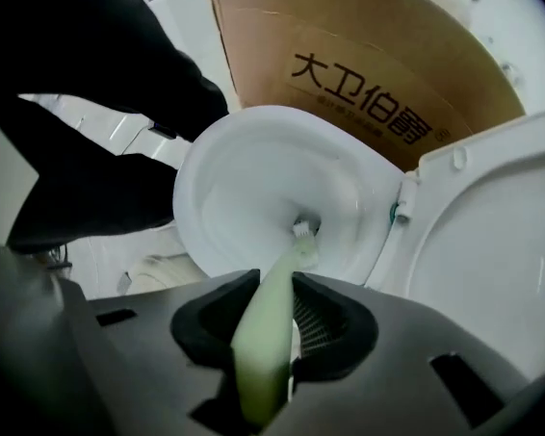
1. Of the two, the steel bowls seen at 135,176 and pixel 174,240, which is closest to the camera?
Not found.
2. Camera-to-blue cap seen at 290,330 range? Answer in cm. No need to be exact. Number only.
Blue cap not visible.
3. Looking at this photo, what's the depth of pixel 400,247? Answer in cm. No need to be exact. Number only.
18
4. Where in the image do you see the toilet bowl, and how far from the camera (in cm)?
244,178, 34 centimetres
